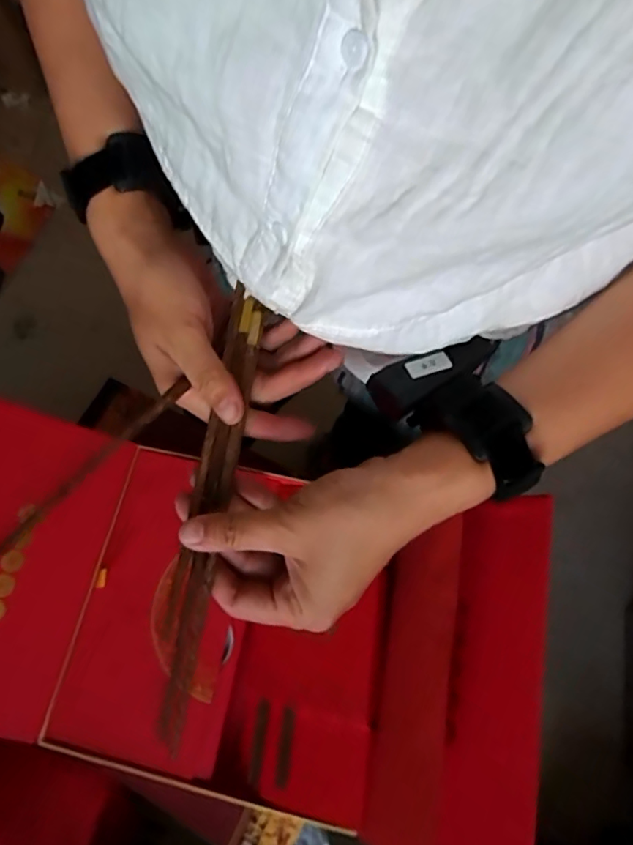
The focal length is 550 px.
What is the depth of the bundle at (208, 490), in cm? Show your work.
Edge pixels: (238, 282), (163, 741)
True span ≈ 26.2 cm
Span in pixels = sqrt((238 - 163)^2 + (741 - 282)^2) = 465 px
Distance from the camera = focal length * true span / span in pixels = 550 * 26.2 / 465 = 31.0 cm
